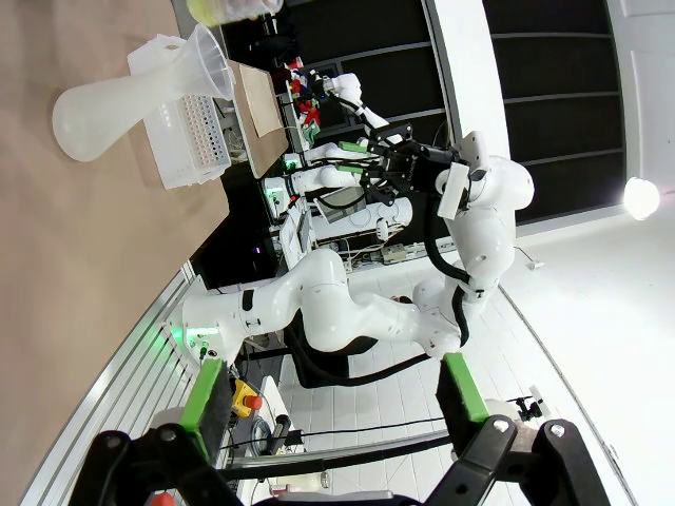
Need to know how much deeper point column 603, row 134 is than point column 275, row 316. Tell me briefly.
3.31 metres.

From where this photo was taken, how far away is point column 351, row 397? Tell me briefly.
It's 2.97 metres away.

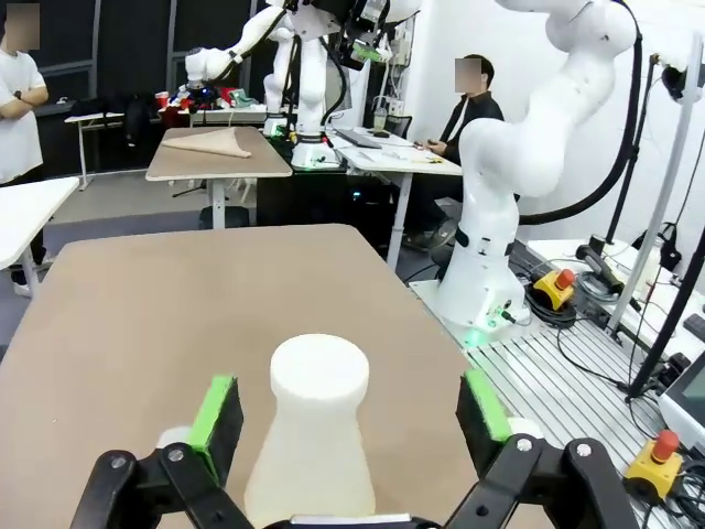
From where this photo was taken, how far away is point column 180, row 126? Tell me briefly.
It's 3.34 metres away.

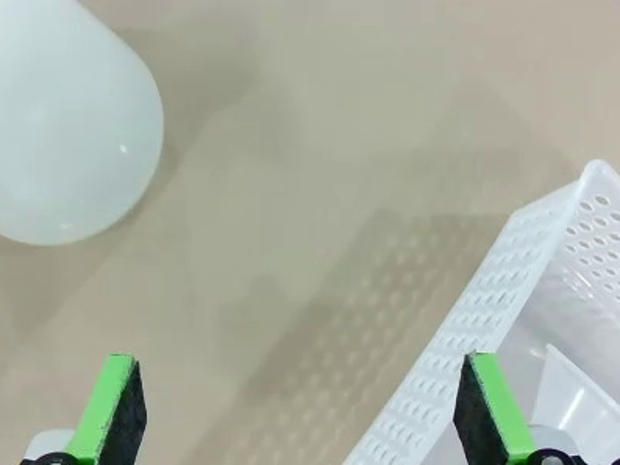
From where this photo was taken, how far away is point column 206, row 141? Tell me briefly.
It's 0.26 metres away.

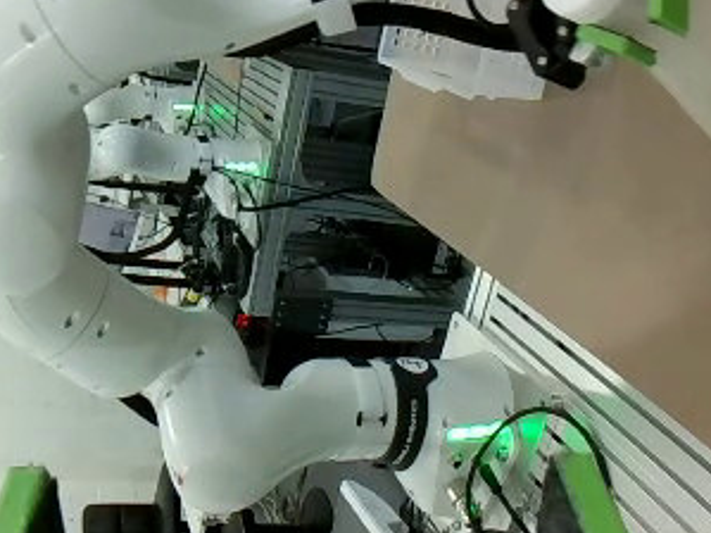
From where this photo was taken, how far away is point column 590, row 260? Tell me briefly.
It's 0.66 metres away.

